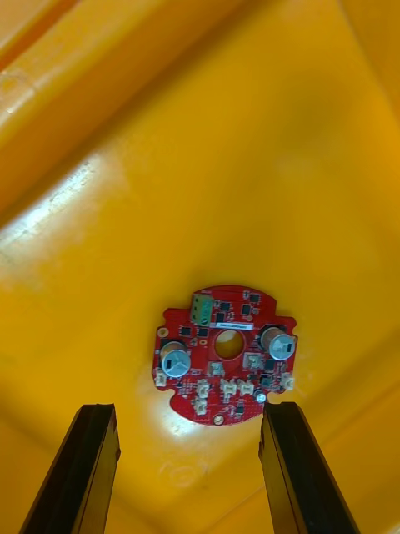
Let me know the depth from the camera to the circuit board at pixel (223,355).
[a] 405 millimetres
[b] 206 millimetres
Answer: b
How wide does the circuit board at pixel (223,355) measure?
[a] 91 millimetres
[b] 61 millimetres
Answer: a
